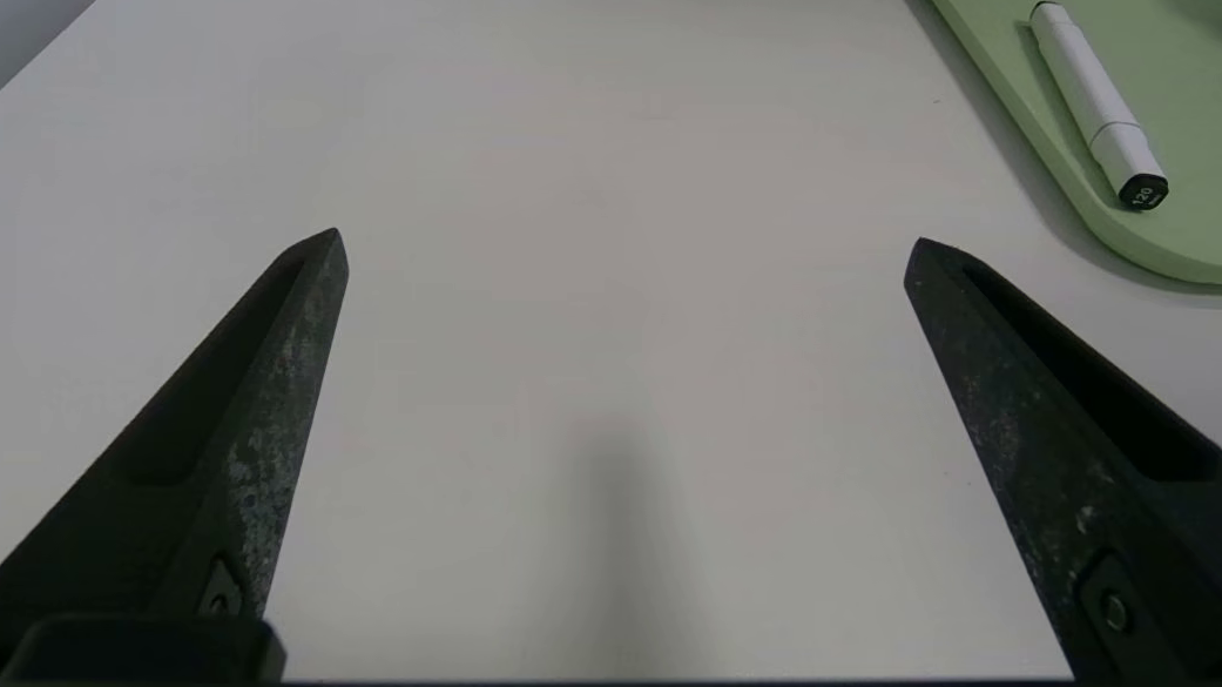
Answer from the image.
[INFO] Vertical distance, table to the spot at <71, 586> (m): 0.109
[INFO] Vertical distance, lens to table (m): 0.173
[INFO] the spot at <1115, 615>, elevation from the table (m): 0.096
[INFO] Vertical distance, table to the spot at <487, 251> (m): 0.000
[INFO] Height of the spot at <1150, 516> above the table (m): 0.108
